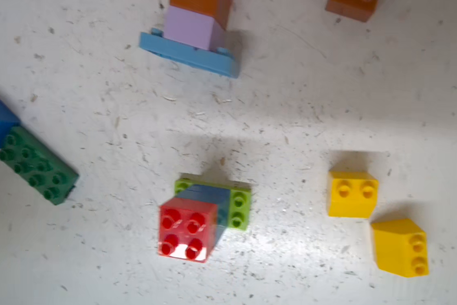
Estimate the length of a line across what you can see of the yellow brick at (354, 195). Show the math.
True size ≈ 3.3 cm
Edge pixels: (330, 194), (377, 196)
Size in the image = √((377 − 330)² + (196 − 194)²) = 47 px
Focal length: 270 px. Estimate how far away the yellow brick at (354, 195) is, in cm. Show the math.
Distance = focal length × true size ÷ size in the image = 270 × 3.3 ÷ 47 = 19.0 cm
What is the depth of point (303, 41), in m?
0.21
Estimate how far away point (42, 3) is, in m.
0.22
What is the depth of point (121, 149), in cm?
23.8
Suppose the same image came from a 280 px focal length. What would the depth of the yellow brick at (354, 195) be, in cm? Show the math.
Distance = focal length × true size ÷ size in the image = 280 × 3.3 ÷ 47 = 19.7 cm
